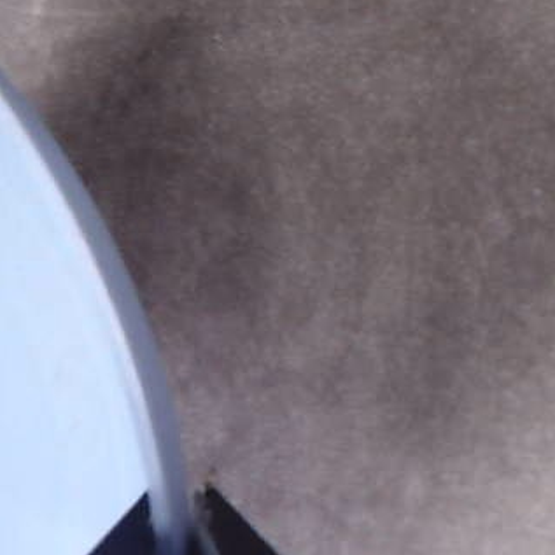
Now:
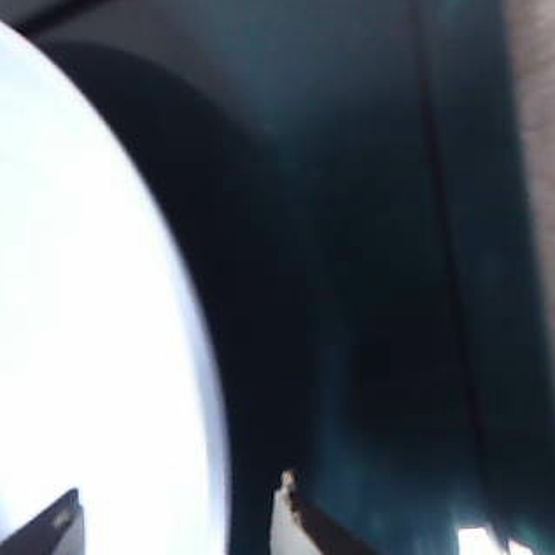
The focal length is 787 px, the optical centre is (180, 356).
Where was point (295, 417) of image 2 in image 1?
out of view
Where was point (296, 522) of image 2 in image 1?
on the gripper
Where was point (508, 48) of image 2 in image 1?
out of view
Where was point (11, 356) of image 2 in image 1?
out of view
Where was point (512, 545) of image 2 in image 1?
out of view
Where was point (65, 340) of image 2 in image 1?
out of view
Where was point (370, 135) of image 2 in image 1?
out of view
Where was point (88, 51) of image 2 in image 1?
out of view
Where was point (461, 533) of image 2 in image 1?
out of view
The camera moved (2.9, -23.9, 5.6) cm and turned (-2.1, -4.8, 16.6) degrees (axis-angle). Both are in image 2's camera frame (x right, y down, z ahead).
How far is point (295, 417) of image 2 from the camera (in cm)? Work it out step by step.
Same point in image 1: out of view, so can't triangulate
Estimated depth ≈ 15.4 cm
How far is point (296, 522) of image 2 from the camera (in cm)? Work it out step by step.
Same point in image 1: it moves with the camera, so can't triangulate
Estimated depth ≈ 11.5 cm
